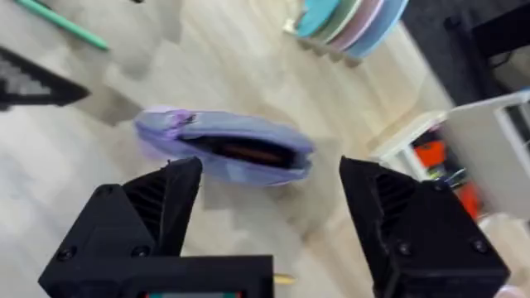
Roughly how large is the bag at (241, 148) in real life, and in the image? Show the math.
True size ~ 20.7 cm
Edge pixels: (137, 131), (309, 160)
Apparent size = sqrt((309 - 137)**2 + (160 - 131)**2) = 174 px
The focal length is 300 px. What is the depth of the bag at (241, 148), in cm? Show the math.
Depth = focal length * true size / apparent size = 300 * 20.7 / 174 = 35.7 cm
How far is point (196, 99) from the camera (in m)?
0.42
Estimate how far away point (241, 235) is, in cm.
43.2
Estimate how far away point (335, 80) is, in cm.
44.9
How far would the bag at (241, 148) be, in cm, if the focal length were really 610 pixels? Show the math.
Depth = focal length * true size / apparent size = 610 * 20.7 / 174 = 72.6 cm
